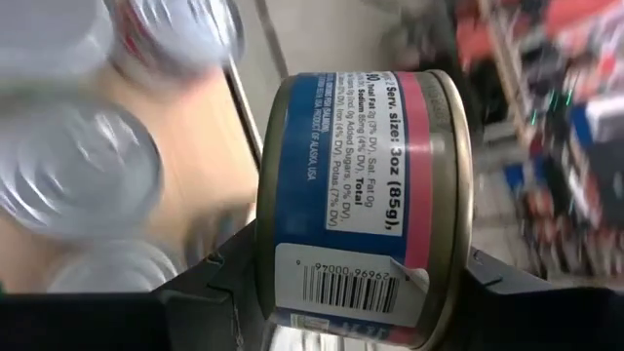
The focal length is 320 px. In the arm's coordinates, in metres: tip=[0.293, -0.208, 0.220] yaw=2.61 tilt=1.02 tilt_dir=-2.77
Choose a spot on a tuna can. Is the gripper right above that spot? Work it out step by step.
Tuna can: pixel (367, 172)
Spot straight below the gripper: (165, 259)
Error right in the image ≈ -0.028 m (measured in the arm's xy plane; from this camera angle, the point appears right of the landing spot)
Error up in the image ≈ 0.004 m
Image right, in the arm's axes = (cos(yaw), sin(yaw)) = (cos(2.61), sin(2.61)) = (-0.862, 0.507)
Image up, in the arm's axes = (-sin(yaw), cos(yaw)) = (-0.507, -0.862)
Move = error right · image right + error up · image up = -0.028 · (-0.862, 0.507) + 0.004 · (-0.507, -0.862) = (0.022, -0.018) m
New position = tip + move = (0.293, -0.208) + (0.022, -0.018) = (0.315, -0.226) m
Length of the move = √(0.022² + (-0.018)²) = 0.028 m
Lined up (within 0.02 m)? 0.028 ≥ 0.02, so no
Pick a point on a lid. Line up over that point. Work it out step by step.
Lid: pixel (81, 167)
Spot straight below the gripper: (165, 259)
Error right in the image ≈ -0.059 m
Error up in the image ≈ 0.047 m
Image right, in the arm's axes = (cos(yaw), sin(yaw)) = (cos(2.61), sin(2.61)) = (-0.862, 0.507)
Image up, in the arm's axes = (-sin(yaw), cos(yaw)) = (-0.507, -0.862)
Move = error right · image right + error up · image up = -0.059 · (-0.862, 0.507) + 0.047 · (-0.507, -0.862) = (0.027, -0.070) m
New position = tip + move = (0.293, -0.208) + (0.027, -0.070) = (0.320, -0.278) m
Length of the move = √(0.027² + (-0.070)²) = 0.075 m
Lined up before moving (within 0.02 m)? 0.075 ≥ 0.02, so no
